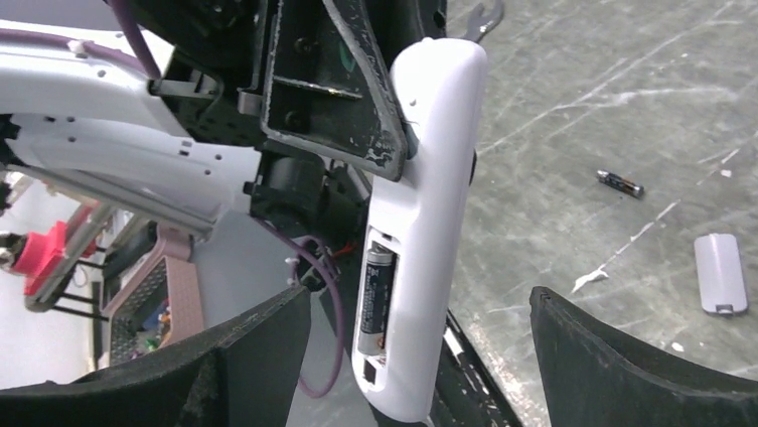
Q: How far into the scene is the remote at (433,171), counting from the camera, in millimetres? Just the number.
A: 144
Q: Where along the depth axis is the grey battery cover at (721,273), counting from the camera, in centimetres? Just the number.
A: 31.4
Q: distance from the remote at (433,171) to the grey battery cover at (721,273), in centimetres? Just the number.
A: 27.3
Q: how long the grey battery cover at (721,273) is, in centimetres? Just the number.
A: 6.1
